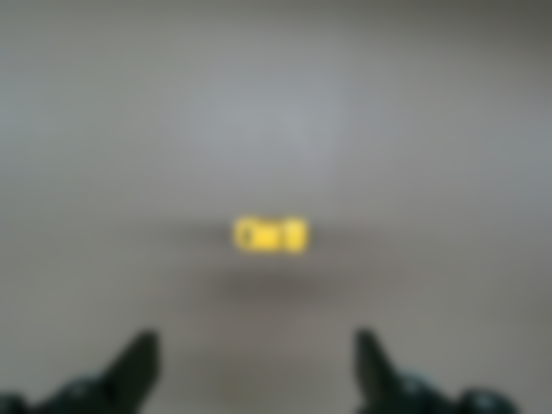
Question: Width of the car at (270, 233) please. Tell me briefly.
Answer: The real-world width of the car at (270, 233) is close to 4.1 centimeters.

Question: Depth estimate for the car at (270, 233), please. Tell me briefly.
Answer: The car at (270, 233) has a depth from the camera of 45.3 centimeters.

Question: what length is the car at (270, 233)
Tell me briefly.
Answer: A ruler laid along the car at (270, 233) would read about 10.2 centimeters.

